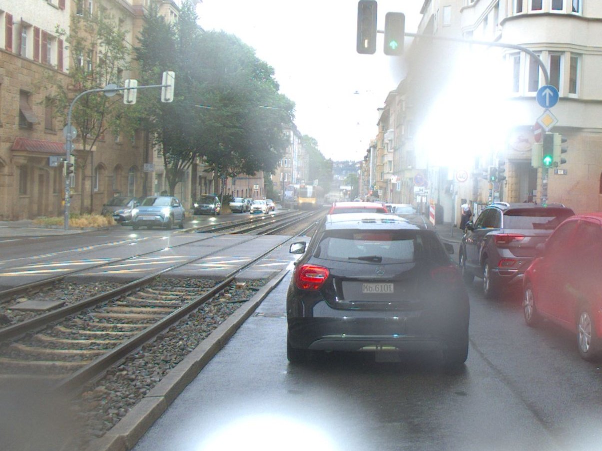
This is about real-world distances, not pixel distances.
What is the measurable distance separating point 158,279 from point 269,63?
214ft

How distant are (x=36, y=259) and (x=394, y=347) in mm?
14022

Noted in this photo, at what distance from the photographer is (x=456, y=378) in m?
7.12

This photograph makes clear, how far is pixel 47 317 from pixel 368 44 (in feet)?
39.7

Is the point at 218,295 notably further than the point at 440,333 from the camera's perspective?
Yes

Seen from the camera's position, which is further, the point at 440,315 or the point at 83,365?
the point at 83,365

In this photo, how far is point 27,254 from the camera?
21.2 m

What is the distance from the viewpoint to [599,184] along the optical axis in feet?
121

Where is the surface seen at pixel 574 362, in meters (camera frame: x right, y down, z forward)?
(2.75, 1.32, 7.94)

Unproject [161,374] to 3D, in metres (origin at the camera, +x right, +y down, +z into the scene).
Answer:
(-1.21, 1.25, 7.23)

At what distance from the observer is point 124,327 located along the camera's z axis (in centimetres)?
1088

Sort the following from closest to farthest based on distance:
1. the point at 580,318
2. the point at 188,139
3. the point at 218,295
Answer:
the point at 580,318, the point at 218,295, the point at 188,139

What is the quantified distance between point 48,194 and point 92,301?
113 ft

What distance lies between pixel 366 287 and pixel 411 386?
3.06ft

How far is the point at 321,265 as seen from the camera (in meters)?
7.44

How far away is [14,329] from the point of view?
31.0 feet

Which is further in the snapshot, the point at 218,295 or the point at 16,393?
the point at 218,295

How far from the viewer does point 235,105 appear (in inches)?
2140

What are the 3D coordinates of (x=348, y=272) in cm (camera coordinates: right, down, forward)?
(44, 40, 732)

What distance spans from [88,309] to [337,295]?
5.70 m

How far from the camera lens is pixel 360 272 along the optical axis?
7.34 metres

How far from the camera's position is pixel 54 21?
145ft

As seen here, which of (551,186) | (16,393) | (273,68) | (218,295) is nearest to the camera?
(16,393)
